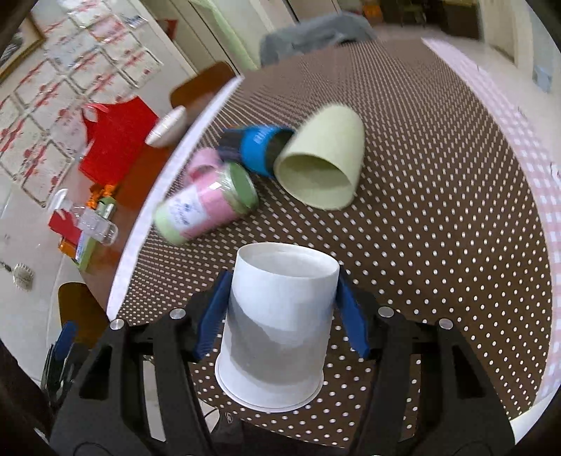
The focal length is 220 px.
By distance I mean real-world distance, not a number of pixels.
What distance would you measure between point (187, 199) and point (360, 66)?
1.471ft

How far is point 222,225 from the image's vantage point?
28.4 centimetres

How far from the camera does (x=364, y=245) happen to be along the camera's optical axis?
193 millimetres

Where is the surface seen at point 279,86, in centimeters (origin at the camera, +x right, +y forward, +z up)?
(-0.4, 46.0, 31.9)

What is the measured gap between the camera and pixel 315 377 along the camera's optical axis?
0.099 m

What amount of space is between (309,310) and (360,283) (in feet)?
0.352

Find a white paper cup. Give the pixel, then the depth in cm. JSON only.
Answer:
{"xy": [277, 326], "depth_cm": 8.5}

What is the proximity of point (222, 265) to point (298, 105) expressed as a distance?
31.3cm

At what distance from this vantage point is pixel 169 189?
41.5cm

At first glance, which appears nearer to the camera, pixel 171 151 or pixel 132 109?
pixel 171 151

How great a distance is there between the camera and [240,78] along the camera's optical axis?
2.179ft

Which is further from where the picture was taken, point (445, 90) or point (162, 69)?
point (162, 69)

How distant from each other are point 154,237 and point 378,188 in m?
0.374

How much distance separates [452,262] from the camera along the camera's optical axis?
0.144 meters

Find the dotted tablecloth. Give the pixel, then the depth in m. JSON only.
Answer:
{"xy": [438, 225], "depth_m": 0.166}

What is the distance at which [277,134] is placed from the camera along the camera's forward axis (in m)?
0.243

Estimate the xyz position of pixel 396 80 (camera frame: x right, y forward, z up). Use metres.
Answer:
(0.213, 0.301, 0.253)

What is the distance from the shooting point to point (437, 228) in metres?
0.166

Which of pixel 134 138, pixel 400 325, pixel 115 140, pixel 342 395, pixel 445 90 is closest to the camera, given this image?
pixel 400 325
